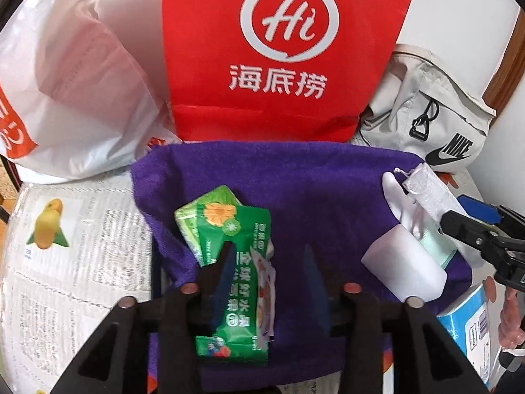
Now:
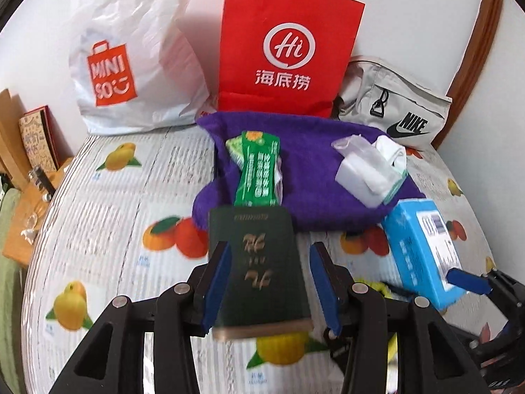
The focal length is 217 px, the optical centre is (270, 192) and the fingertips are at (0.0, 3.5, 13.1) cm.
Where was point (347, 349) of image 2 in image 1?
out of view
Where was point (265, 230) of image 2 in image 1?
out of view
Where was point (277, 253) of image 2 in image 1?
out of view
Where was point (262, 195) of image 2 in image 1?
[239, 326]
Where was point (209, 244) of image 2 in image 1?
out of view
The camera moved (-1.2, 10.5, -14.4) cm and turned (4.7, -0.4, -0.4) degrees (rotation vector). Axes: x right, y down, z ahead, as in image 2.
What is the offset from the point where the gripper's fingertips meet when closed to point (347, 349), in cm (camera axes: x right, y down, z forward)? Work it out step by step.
In image 1: out of view, so can't triangulate
Estimated depth ≈ 17.6 cm
Right of the camera ≈ 8.2 cm
Down from the camera ≈ 16.7 cm
Offset = (right, down, depth) - fingertips = (8.2, 16.7, 17.6) - (0.0, 3.5, 13.1) = (8.2, 13.2, 4.5) cm
If I closed now, would that point be between the fingertips? no
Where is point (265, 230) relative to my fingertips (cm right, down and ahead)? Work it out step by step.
In image 1: out of view, so can't triangulate
Estimated depth ≈ 18.9 cm
Right of the camera = (x - centre x) × depth / focal length = (265 - 270) × 18.9 / 217 = -0.4 cm
Down from the camera = (y - centre y) × depth / focal length = (230 - 192) × 18.9 / 217 = 3.3 cm
Offset = (right, down, depth) - fingertips = (-0.4, 3.3, 18.9) - (0.0, 3.5, 13.1) = (-0.4, -0.2, 5.8) cm
If I closed now, would that point be between the fingertips? no
